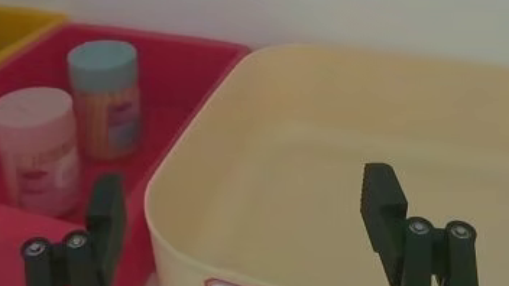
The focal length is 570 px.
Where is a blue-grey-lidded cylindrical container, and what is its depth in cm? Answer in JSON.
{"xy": [103, 65], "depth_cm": 39.5}
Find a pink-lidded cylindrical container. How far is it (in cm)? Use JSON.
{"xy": [33, 123], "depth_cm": 32.6}
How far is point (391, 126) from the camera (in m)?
0.440
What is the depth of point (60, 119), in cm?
33.4
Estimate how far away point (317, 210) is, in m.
0.381
